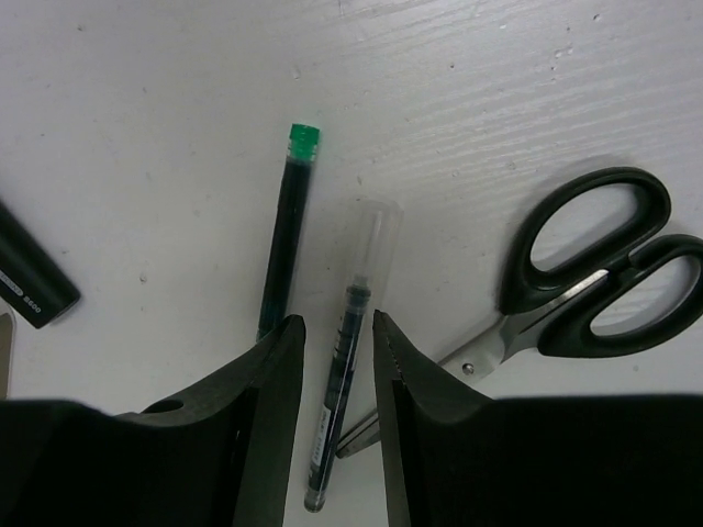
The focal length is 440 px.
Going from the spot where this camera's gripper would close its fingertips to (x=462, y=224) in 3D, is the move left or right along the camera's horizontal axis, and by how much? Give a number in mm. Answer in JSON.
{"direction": "right", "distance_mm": 43}

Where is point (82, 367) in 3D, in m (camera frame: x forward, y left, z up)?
(0.192, 0.121, -0.045)

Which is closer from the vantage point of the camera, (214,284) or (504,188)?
(504,188)

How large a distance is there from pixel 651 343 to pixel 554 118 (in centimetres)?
8.4

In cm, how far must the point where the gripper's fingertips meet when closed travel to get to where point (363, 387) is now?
4.2

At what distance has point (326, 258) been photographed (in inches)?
6.33

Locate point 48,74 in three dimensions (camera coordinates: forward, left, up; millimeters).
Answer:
(151, 107, 68)

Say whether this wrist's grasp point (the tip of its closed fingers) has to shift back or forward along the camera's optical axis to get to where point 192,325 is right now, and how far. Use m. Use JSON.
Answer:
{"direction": "forward", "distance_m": 0.029}

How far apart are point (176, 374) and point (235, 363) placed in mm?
105

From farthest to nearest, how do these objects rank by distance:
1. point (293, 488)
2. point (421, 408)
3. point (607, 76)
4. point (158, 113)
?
point (293, 488) > point (158, 113) > point (607, 76) > point (421, 408)

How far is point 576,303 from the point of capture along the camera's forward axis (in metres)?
0.148

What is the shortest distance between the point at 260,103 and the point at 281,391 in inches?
3.78

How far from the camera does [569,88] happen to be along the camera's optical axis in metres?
0.133

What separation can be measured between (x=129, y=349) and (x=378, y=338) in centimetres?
12.3

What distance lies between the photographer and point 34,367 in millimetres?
196

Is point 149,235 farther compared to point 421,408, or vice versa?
point 149,235

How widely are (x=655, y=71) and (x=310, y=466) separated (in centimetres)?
19.6

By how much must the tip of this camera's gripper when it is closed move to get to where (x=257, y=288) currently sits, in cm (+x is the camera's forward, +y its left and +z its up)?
(1.9, 3.2, 1.1)

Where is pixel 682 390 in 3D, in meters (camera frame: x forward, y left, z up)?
(0.161, -0.123, -0.046)

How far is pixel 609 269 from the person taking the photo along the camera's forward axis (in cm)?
14.2

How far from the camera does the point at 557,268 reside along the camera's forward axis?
0.486ft

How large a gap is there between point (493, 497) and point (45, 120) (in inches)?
7.44

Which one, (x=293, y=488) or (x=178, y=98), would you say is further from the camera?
(x=293, y=488)

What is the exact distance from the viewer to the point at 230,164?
0.154m

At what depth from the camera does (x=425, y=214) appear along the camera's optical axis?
151mm

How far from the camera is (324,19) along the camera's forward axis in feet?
0.442

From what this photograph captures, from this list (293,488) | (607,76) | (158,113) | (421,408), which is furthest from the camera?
(293,488)
